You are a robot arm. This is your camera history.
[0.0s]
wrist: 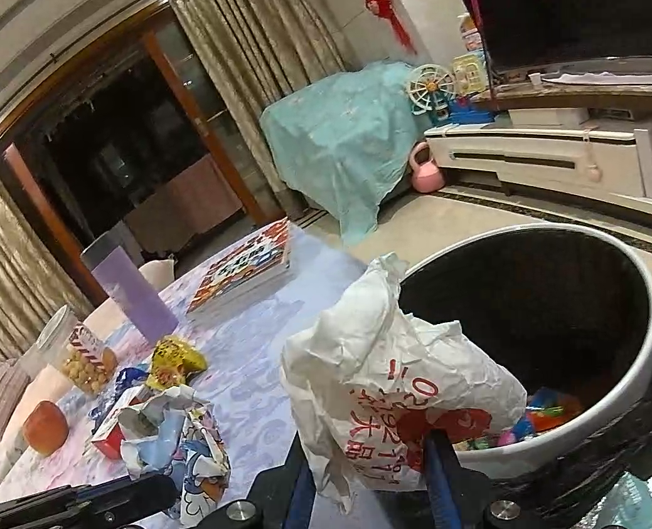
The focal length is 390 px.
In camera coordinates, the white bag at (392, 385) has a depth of 0.1m.
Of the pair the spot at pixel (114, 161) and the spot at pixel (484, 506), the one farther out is the spot at pixel (114, 161).
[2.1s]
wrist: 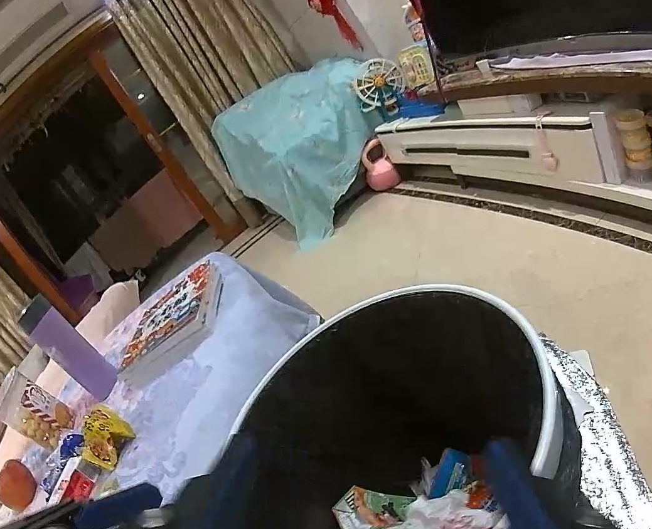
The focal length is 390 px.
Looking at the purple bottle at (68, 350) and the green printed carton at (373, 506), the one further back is the purple bottle.
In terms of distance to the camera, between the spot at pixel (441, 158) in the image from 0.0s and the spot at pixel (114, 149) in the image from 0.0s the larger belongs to the spot at pixel (114, 149) in the image from 0.0s.
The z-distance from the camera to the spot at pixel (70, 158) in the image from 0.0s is 3.0m.
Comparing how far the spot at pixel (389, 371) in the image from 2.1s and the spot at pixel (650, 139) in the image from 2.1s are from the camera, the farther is the spot at pixel (650, 139) in the image from 2.1s.
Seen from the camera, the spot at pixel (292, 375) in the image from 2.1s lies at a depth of 0.3m.
